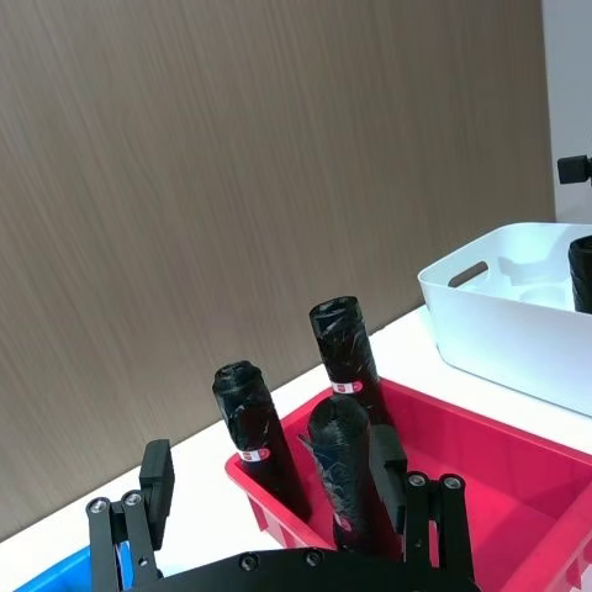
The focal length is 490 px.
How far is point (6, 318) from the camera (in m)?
0.490
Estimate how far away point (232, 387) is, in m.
0.378
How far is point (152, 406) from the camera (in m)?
0.579
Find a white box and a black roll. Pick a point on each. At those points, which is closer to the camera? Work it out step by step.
White box: at (508, 327), depth ≈ 47.2 cm
Black roll: at (242, 394), depth ≈ 37.7 cm
Compare the depths: 37.7 < 47.2
Answer: black roll
